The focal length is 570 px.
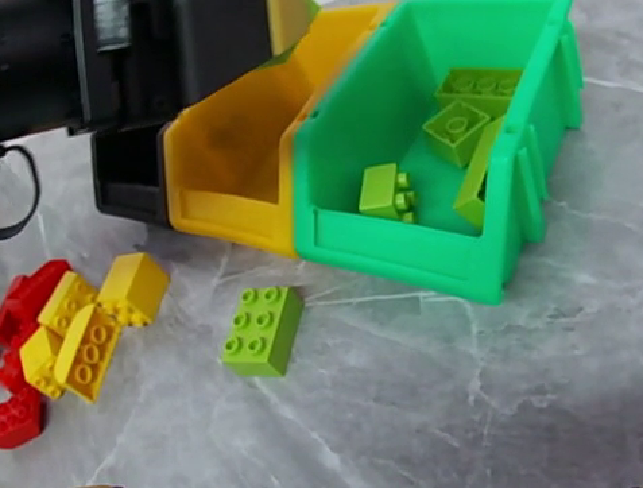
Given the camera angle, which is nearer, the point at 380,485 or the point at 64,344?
the point at 380,485

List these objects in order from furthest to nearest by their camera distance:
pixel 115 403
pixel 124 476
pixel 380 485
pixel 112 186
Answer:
pixel 112 186 > pixel 115 403 > pixel 124 476 > pixel 380 485

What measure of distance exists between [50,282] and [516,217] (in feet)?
1.234

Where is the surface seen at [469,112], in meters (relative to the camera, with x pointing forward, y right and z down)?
(0.338, 0.091, -0.081)

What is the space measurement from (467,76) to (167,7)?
25.1cm

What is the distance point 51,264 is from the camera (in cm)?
46.0

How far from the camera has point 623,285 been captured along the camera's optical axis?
0.246m

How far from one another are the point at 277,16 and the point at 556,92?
178 millimetres

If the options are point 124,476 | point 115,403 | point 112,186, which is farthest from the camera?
point 112,186

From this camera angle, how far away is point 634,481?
190mm

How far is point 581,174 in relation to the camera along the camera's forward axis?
11.77 inches

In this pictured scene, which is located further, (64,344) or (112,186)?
(112,186)

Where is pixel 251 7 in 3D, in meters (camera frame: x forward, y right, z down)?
(0.178, -0.025, -0.079)

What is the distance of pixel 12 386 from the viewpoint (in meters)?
0.395

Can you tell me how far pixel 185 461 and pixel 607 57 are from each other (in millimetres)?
380

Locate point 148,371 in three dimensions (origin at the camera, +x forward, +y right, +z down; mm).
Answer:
(357, -115, 83)

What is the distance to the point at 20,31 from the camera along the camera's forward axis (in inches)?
6.12

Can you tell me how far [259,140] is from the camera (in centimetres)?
43.0

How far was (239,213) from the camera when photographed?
344 millimetres

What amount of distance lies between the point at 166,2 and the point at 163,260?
283 mm

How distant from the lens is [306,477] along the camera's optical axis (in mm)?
261

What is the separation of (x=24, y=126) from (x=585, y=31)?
383 millimetres

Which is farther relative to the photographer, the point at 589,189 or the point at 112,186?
the point at 112,186
